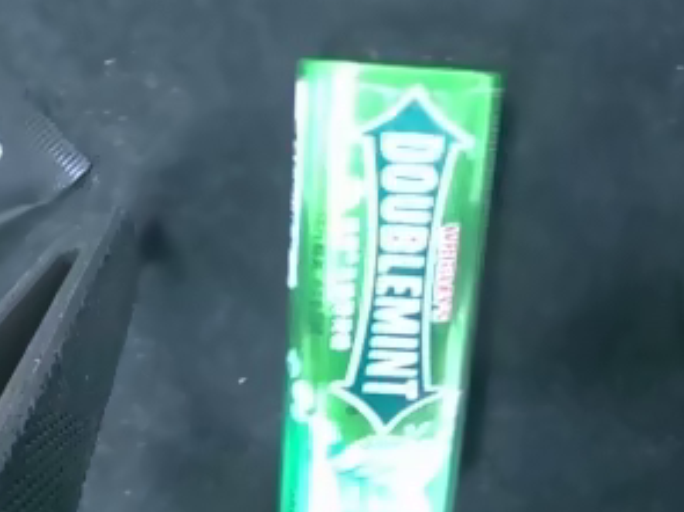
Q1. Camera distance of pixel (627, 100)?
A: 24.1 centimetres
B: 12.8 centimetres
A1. B

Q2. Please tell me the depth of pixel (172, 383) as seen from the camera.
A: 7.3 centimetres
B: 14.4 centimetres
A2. B

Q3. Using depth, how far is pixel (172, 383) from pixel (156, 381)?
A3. 0.3 centimetres.

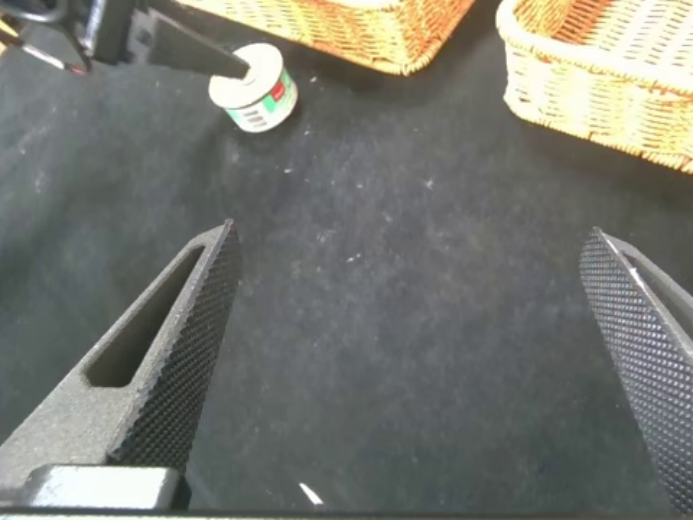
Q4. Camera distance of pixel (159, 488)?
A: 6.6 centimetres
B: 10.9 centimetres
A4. A

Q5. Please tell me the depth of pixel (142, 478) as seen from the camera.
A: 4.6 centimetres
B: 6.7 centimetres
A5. B

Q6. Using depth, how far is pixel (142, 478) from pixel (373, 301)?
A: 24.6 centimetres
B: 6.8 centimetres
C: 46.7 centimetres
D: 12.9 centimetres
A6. A

